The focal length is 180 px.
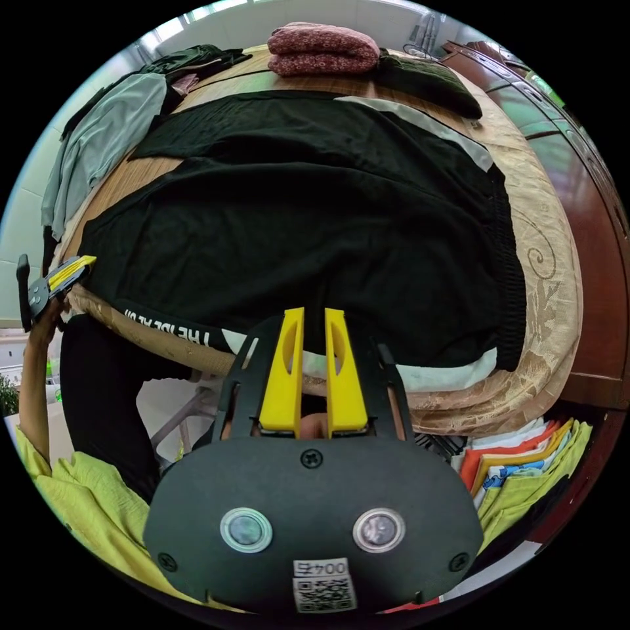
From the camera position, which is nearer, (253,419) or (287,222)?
(253,419)

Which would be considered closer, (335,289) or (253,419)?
(253,419)

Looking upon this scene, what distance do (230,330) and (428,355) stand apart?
0.828 feet

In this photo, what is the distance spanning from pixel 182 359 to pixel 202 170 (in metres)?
0.312

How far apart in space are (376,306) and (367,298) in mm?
15

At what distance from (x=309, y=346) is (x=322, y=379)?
4.5 centimetres

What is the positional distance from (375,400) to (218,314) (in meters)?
0.213

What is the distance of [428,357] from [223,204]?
35.2cm

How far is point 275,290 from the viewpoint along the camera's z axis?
0.213 m

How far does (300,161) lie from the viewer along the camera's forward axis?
0.691 feet

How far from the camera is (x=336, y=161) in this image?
0.672ft

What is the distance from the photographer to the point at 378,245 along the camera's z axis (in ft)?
0.700

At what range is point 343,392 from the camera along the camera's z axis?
0.070 meters

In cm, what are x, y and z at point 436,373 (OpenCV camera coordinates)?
(15.7, 6.9, 20.2)

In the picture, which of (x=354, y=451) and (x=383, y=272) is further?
(x=383, y=272)

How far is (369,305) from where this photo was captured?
21.4 cm

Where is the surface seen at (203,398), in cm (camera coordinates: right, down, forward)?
(-55.3, 39.1, 76.5)

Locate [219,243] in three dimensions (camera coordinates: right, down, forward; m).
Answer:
(-0.131, -0.104, 0.219)

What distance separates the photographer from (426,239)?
20.6 cm

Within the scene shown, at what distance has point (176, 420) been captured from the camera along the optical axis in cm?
60.8

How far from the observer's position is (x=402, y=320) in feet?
0.690
